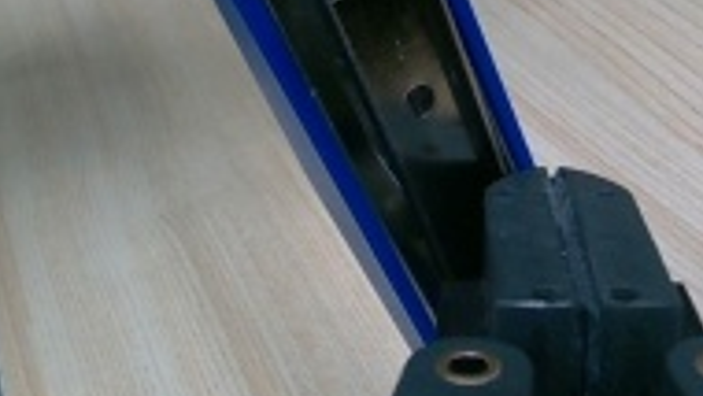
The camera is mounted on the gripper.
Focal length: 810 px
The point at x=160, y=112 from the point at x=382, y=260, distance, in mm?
190 millimetres

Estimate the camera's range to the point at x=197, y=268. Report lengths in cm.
22.6 centimetres

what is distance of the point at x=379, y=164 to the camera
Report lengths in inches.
3.8 inches

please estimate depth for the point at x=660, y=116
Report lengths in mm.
218 millimetres

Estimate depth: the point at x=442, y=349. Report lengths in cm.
7.2 centimetres

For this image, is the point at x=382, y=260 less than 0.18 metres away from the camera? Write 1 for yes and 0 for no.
1

